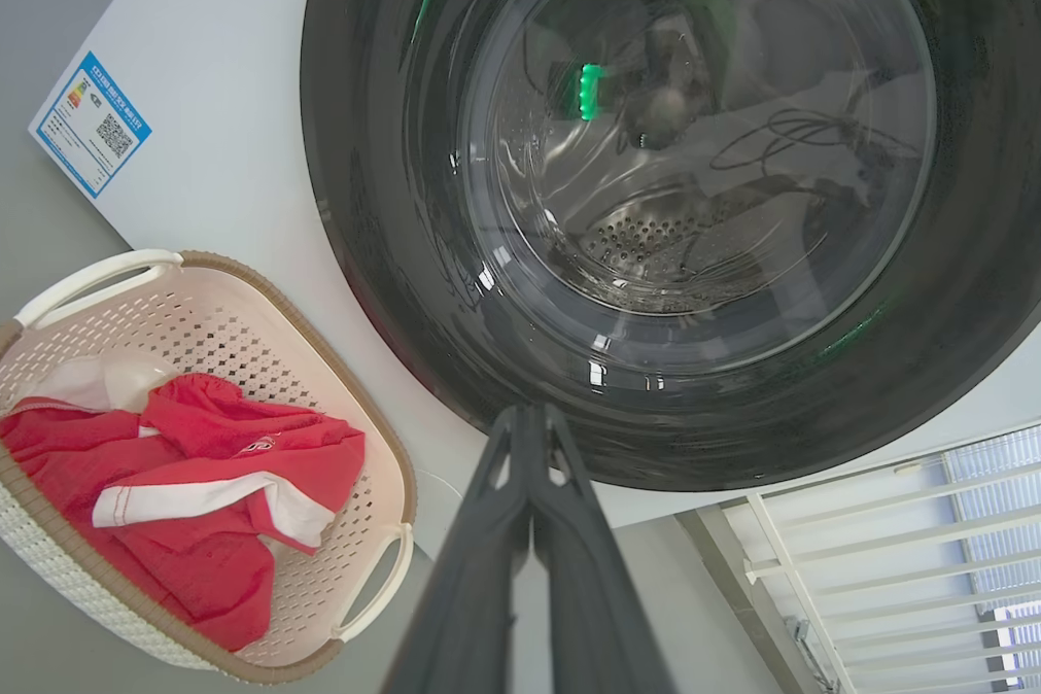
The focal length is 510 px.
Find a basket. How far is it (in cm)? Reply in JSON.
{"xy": [199, 313], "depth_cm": 40.0}
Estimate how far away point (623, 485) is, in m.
0.405
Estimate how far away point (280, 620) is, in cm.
37.8
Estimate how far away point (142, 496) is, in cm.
30.5
